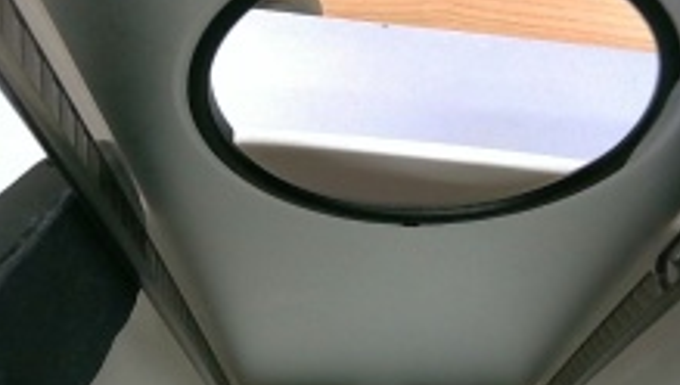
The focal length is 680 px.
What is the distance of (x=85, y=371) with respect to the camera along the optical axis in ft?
0.28

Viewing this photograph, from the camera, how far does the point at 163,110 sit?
0.06 m

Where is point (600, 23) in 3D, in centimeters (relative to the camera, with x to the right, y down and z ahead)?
(10.3, -6.7, 25.8)

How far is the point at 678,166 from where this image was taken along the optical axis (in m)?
0.07

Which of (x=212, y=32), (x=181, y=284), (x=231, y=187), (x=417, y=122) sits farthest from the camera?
(x=417, y=122)

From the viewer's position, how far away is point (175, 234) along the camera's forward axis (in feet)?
0.28

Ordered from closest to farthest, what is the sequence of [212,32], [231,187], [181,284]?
[212,32], [231,187], [181,284]

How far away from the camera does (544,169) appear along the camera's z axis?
94 mm

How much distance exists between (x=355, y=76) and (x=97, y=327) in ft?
0.54

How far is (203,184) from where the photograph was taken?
2.97 inches

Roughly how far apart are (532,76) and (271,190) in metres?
0.18

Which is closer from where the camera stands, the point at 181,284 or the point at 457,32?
the point at 181,284

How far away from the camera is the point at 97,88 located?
6.1cm

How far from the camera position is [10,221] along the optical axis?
0.07m

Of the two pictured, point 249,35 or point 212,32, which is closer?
point 212,32

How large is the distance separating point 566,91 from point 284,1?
0.11 meters

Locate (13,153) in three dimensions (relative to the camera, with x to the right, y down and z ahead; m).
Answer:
(-0.108, -0.013, 0.225)

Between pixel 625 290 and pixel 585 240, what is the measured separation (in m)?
0.02

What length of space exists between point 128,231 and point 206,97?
0.087ft

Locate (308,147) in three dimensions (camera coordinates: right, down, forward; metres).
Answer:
(-0.005, -0.007, 0.110)

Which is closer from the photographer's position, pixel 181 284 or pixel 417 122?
pixel 181 284

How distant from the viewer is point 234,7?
0.171 ft
